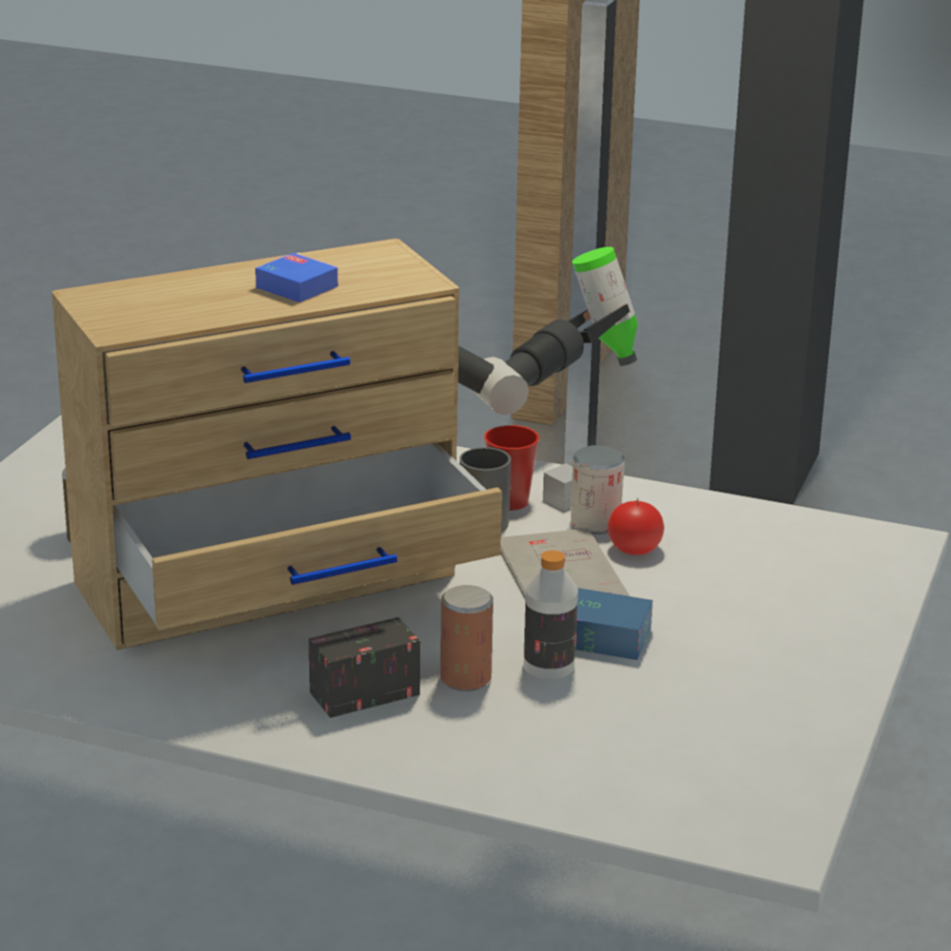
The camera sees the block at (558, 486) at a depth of three hundred seventeen centimetres.
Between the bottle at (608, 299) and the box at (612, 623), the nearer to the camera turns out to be the box.
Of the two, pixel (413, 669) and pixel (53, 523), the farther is pixel (53, 523).
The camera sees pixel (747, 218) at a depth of four hundred sixty-two centimetres.
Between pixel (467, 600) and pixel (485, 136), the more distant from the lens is pixel (485, 136).
